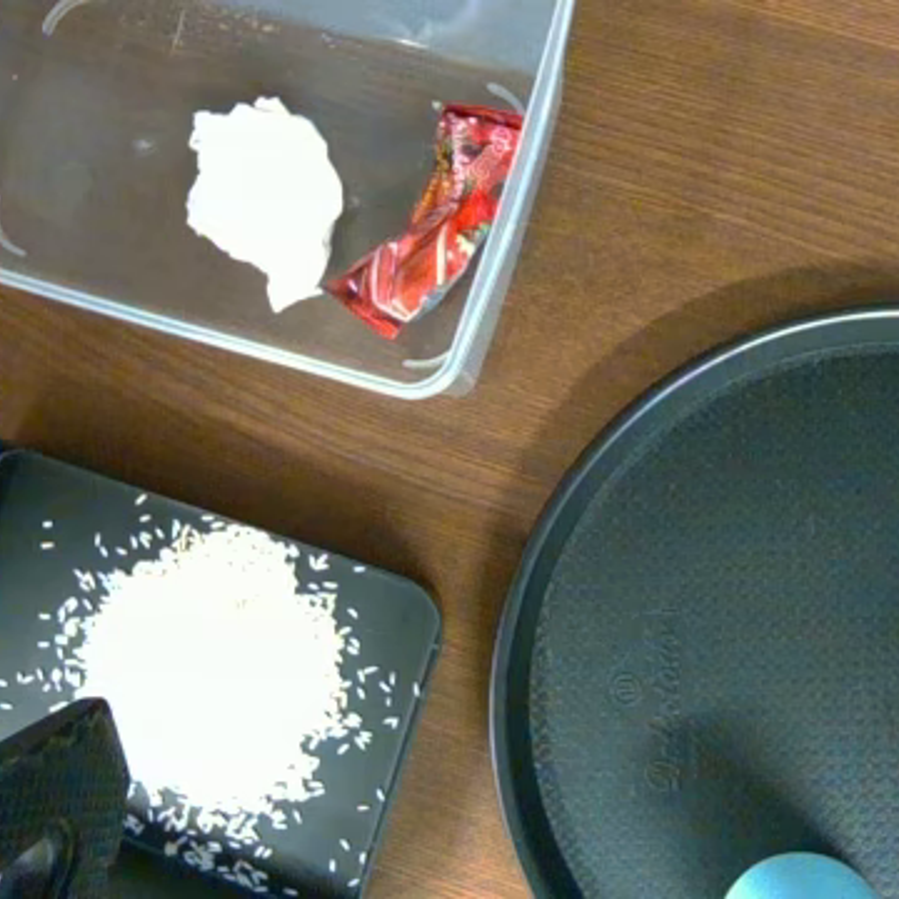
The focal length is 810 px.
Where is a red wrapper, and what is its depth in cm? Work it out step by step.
Position in the image: (390, 288)
Edges: (367, 321), (504, 113)
Span in the image = √((504 - 367)² + (321 - 113)²) = 249 px
Actual span ≈ 11.6 cm
Depth = focal length · actual span / span in the image = 810 · 11.6 / 249 = 37.7 cm
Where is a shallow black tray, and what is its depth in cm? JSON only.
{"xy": [835, 525], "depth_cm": 37.2}
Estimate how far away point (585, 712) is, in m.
0.380
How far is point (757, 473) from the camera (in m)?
0.377
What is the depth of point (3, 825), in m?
0.074
